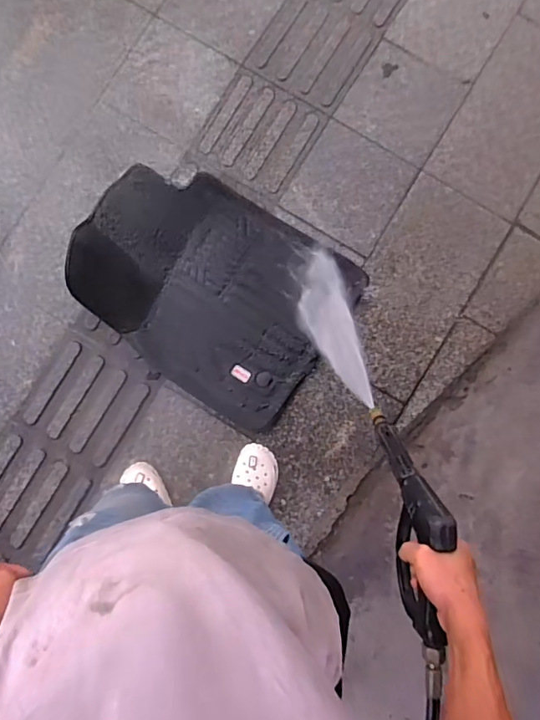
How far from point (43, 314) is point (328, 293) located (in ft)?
2.683

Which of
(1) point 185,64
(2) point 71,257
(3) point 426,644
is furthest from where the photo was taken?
(1) point 185,64

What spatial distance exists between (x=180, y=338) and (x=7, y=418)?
21.09 inches

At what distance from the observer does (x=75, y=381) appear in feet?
4.719

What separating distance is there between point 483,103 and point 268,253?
2.499 ft

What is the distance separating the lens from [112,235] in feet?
4.655

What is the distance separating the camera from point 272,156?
1482mm

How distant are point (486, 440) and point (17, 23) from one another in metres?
1.792

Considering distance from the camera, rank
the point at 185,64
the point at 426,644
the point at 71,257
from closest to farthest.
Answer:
the point at 426,644
the point at 71,257
the point at 185,64

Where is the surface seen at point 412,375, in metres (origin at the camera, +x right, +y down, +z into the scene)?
(0.396, 0.044, 1.427)

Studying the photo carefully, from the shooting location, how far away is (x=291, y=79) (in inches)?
59.17

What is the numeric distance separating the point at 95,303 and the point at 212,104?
2.188ft

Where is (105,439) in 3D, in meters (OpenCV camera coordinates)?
(-0.458, 0.221, 1.431)

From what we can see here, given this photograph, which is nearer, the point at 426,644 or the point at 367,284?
the point at 426,644

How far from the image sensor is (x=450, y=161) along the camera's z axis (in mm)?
1474

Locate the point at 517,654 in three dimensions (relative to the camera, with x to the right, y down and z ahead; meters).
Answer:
(0.636, 0.758, 1.316)

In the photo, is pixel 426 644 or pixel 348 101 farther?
pixel 348 101

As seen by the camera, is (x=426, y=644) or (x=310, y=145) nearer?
(x=426, y=644)

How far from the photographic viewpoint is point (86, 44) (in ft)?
4.965

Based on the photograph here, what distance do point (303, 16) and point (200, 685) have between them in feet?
5.620

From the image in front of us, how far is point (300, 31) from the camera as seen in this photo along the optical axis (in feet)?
4.979

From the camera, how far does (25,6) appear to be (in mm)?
1520

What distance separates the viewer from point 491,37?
5.018ft
